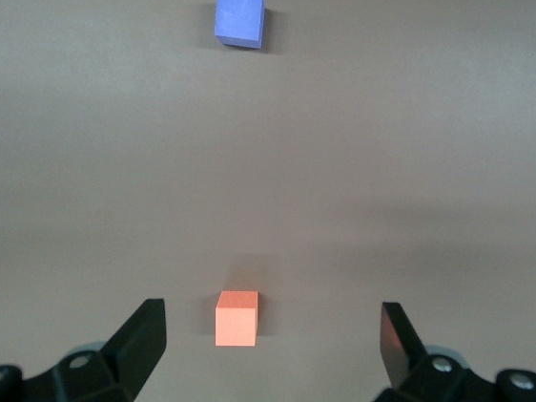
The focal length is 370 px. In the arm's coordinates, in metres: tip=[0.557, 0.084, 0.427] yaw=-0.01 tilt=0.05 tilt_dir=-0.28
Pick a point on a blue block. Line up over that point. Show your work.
Blue block: at (239, 10)
Where the gripper would land: (279, 177)
Gap right in the picture: about -0.048 m
Gap up in the picture: about 0.236 m
Picture right, in the arm's axes = (cos(yaw), sin(yaw)) = (cos(-0.01), sin(-0.01)) = (1.000, -0.010)
Picture up, in the arm's axes = (-sin(yaw), cos(yaw)) = (0.010, 1.000)
Move = gap right * picture right + gap up * picture up = -0.048 * (1.000, -0.010) + 0.236 * (0.010, 1.000) = (-0.046, 0.236) m
Target = tip + move = (0.557, 0.084) + (-0.046, 0.236) = (0.511, 0.320) m
Length of the move = sqrt((-0.046)^2 + 0.236^2) = 0.240 m
Lined up before moving (within 0.02 m)? 0.240 >= 0.02, so no
